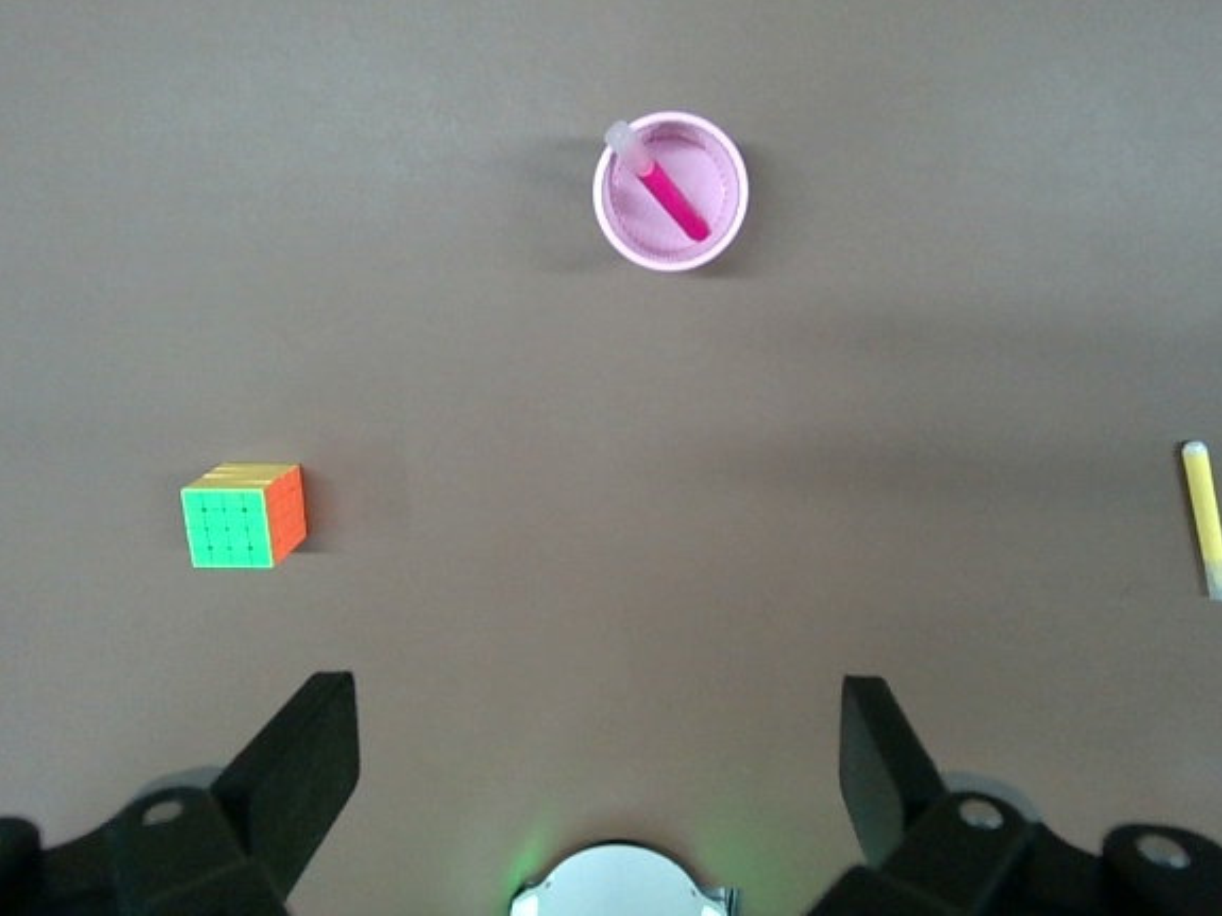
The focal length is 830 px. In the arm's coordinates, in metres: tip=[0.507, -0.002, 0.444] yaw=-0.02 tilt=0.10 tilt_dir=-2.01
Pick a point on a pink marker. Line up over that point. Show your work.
Pink marker: at (623, 139)
Where the gripper would land: (661, 391)
Offset right in the picture ≈ -0.014 m
Offset up in the picture ≈ 0.160 m
Picture right, in the arm's axes = (cos(yaw), sin(yaw)) = (cos(-0.02), sin(-0.02)) = (1.000, -0.020)
Picture up, in the arm's axes = (-sin(yaw), cos(yaw)) = (0.020, 1.000)
Move = offset right × picture right + offset up × picture up = -0.014 × (1.000, -0.020) + 0.160 × (0.020, 1.000) = (-0.011, 0.160) m
New position = tip + move = (0.507, -0.002) + (-0.011, 0.160) = (0.496, 0.158) m
Length of the move = √((-0.011)² + 0.160²) = 0.160 m
Lined up to begin with (within 0.02 m)? 0.160 ≥ 0.02, so no
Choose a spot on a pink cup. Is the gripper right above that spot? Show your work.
Pink cup: at (708, 188)
Where the gripper would land: (661, 391)
Offset right in the picture ≈ 0.035 m
Offset up in the picture ≈ 0.141 m
Picture right, in the arm's axes = (cos(yaw), sin(yaw)) = (cos(-0.02), sin(-0.02)) = (1.000, -0.020)
Picture up, in the arm's axes = (-sin(yaw), cos(yaw)) = (0.020, 1.000)
Move = offset right × picture right + offset up × picture up = 0.035 × (1.000, -0.020) + 0.141 × (0.020, 1.000) = (0.038, 0.140) m
New position = tip + move = (0.507, -0.002) + (0.038, 0.140) = (0.545, 0.138) m
Length of the move = √(0.038² + 0.140²) = 0.145 m
Lined up (within 0.02 m)? 0.145 ≥ 0.02, so no
